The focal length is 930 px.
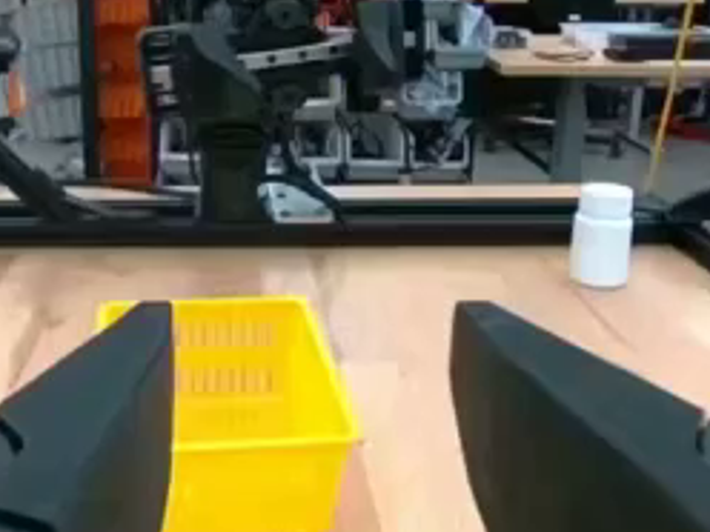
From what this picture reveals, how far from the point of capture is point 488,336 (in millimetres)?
97

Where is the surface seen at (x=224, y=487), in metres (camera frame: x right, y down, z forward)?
(-0.054, 0.088, 0.377)

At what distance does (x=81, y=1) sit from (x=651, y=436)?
269.1 cm

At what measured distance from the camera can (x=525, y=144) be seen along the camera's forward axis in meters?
3.483

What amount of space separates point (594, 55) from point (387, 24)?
6.092ft

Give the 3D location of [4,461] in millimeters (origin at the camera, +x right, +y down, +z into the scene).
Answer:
(-25, 14, 66)

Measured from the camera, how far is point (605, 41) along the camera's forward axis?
2364 millimetres

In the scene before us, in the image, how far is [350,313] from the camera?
64.6cm

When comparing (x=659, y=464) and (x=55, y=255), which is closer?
(x=659, y=464)

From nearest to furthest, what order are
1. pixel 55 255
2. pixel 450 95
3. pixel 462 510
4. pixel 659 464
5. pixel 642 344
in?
pixel 659 464 → pixel 462 510 → pixel 642 344 → pixel 55 255 → pixel 450 95

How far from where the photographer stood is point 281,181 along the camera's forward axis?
0.797 metres

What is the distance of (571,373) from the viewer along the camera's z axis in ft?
0.291

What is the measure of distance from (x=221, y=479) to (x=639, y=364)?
1.029 ft

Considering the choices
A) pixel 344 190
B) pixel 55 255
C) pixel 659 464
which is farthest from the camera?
pixel 344 190

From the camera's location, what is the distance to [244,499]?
1.259ft

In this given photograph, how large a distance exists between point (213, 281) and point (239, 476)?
1.073ft

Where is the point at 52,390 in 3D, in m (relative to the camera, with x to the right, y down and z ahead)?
(-0.026, 0.011, 0.078)

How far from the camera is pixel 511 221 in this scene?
0.801 metres

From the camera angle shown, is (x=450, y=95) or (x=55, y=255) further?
(x=450, y=95)

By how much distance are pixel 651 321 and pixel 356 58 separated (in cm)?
26.7

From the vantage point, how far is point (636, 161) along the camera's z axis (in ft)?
12.499

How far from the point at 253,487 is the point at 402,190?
567mm
